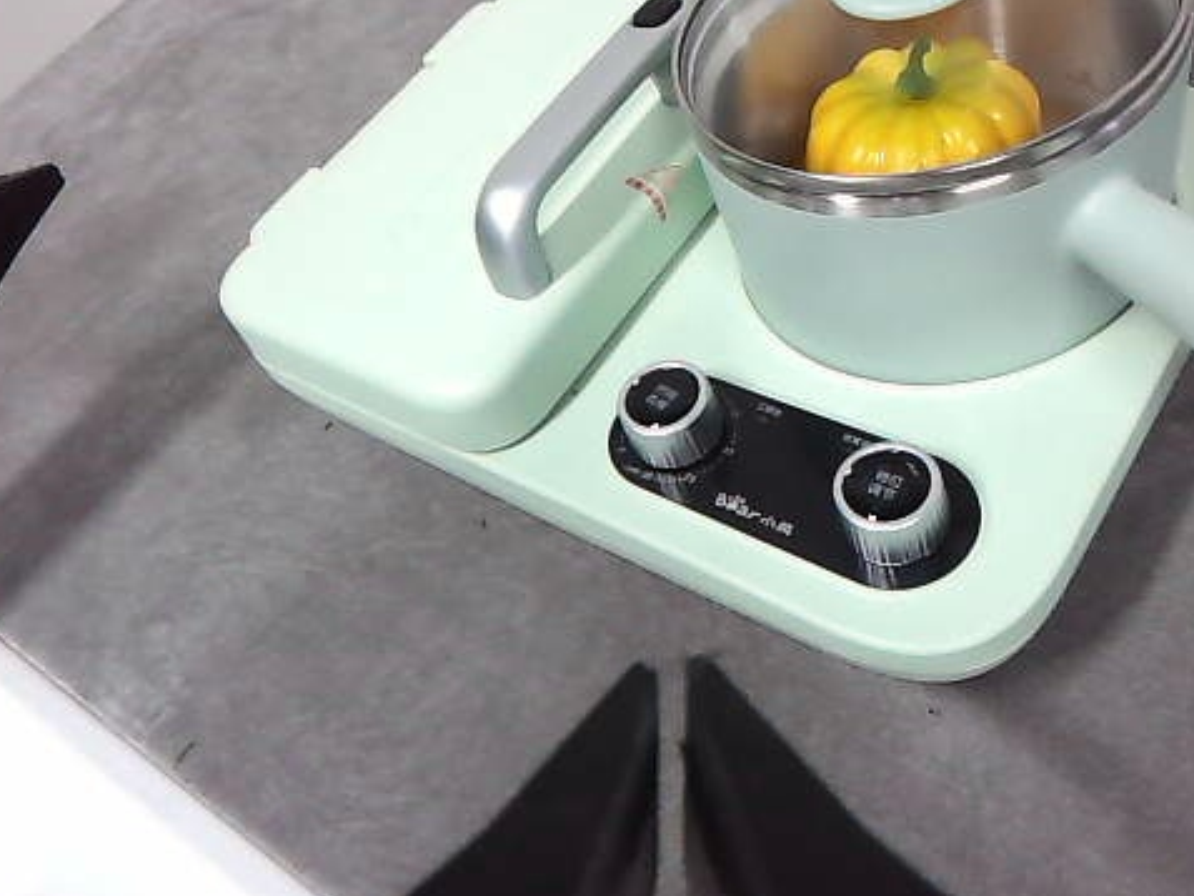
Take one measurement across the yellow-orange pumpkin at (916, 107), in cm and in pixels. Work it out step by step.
Physical span ≈ 7.6 cm
Opposite edges: (810, 125), (1035, 87)
Span in pixels = √((1035 − 810)² + (125 − 87)²) = 228 px
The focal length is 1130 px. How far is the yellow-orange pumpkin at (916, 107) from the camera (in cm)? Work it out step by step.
Depth = focal length × physical span / span in pixels = 1130 × 7.6 / 228 = 37.7 cm
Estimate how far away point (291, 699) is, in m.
0.442
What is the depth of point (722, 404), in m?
0.388
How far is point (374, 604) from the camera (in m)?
0.459
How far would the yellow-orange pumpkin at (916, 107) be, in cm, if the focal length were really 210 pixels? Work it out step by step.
Depth = focal length × physical span / span in pixels = 210 × 7.6 / 228 = 7.0 cm
